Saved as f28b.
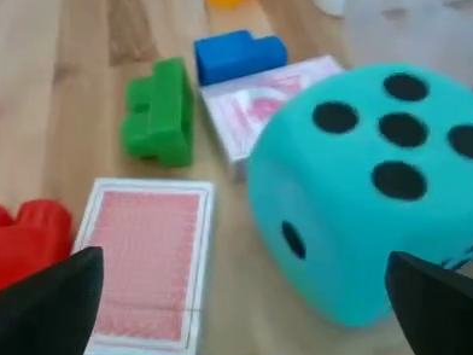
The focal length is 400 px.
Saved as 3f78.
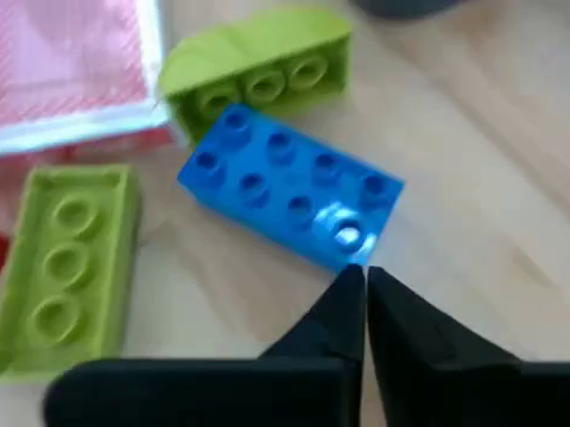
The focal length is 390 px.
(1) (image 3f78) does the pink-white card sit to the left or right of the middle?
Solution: left
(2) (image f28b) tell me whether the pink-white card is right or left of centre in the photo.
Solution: left
